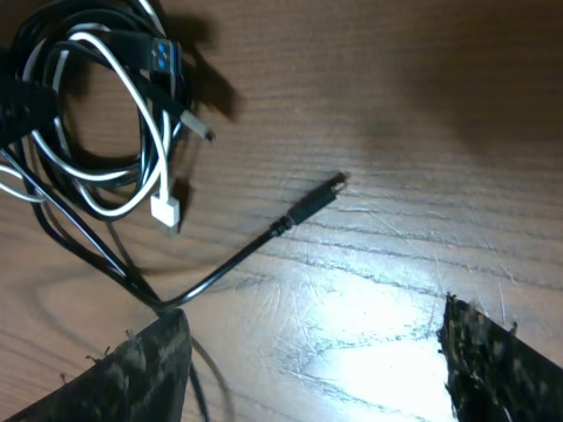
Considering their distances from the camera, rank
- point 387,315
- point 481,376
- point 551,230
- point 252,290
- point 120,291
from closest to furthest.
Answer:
point 481,376 → point 551,230 → point 387,315 → point 252,290 → point 120,291

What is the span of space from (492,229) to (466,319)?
7.8 cm

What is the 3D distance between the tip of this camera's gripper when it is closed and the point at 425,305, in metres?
0.085

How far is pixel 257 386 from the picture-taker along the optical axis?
0.203m

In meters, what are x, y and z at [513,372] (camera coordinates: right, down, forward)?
(0.039, 0.027, 0.061)

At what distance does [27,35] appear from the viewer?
20.3cm

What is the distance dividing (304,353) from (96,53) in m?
0.173

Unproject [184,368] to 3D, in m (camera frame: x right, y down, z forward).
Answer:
(-0.024, 0.039, 0.095)

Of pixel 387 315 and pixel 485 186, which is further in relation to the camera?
pixel 387 315

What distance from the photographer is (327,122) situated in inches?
6.30

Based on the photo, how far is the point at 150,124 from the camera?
0.174 meters

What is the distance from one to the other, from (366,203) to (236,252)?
7.0 centimetres

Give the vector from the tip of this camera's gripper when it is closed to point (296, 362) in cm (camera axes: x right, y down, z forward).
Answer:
(0.2, 4.2, 9.6)

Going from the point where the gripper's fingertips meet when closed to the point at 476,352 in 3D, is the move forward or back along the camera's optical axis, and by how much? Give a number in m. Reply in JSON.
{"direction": "back", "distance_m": 0.022}

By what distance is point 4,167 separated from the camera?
0.241 m

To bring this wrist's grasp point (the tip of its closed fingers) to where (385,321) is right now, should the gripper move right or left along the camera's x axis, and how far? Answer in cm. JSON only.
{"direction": "right", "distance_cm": 4.0}

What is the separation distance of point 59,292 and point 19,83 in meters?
0.136

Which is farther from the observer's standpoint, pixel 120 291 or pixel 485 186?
pixel 120 291

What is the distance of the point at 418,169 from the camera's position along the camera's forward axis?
0.489 ft

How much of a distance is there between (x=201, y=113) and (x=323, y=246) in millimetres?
85

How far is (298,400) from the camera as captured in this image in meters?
0.194

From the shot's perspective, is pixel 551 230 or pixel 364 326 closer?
pixel 551 230

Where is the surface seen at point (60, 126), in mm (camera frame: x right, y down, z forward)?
(-121, -47, 217)

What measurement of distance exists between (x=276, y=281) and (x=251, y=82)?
93 mm

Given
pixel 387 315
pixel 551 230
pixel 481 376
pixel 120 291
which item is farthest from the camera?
pixel 120 291

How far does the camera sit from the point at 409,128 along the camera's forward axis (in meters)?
0.147

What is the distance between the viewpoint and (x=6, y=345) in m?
0.287
